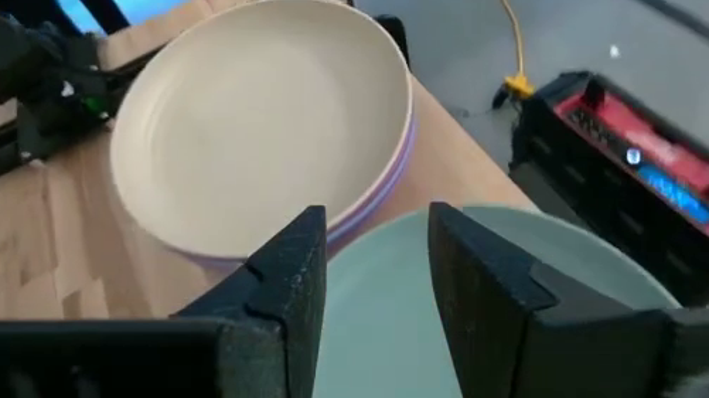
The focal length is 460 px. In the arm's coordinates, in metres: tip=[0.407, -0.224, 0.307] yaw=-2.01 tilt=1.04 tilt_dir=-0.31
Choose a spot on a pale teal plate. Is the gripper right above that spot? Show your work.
Pale teal plate: at (385, 356)
Spot straight below the gripper: (420, 370)
Error right in the image ≈ -0.016 m
Error up in the image ≈ 0.007 m
Image right, in the arm's axes = (cos(yaw), sin(yaw)) = (cos(-2.01), sin(-2.01)) = (-0.425, -0.905)
Image up, in the arm's axes = (-sin(yaw), cos(yaw)) = (0.905, -0.425)
Move = error right × image right + error up × image up = -0.016 × (-0.425, -0.905) + 0.007 × (0.905, -0.425) = (0.013, 0.012) m
Target = tip + move = (0.407, -0.224) + (0.013, 0.012) = (0.420, -0.212) m
Length of the move = √(0.013² + 0.012²) = 0.018 m
Lined up (within 0.02 m)? 0.018 < 0.02, so yes
